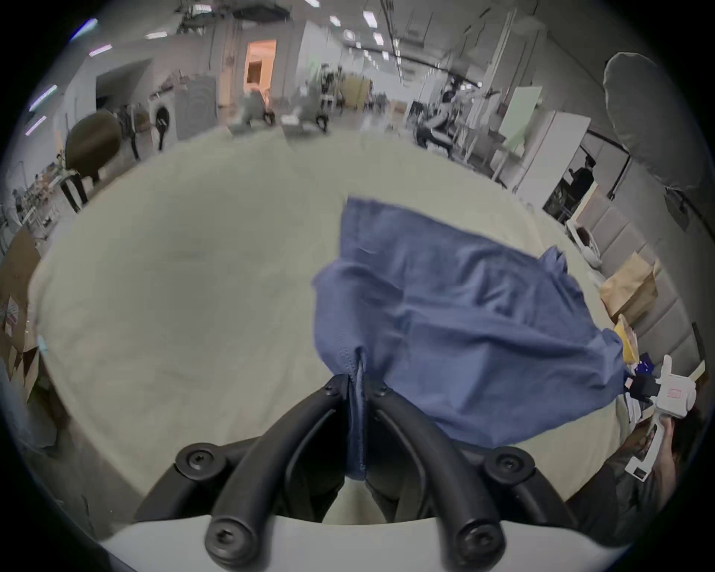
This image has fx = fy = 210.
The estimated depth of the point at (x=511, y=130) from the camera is 2.374 meters.
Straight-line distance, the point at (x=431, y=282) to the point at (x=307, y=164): 0.356 meters.
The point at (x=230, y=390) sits 0.127 meters from the camera.
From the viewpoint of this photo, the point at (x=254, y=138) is 0.488 meters away.
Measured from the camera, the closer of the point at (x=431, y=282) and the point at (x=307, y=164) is the point at (x=431, y=282).
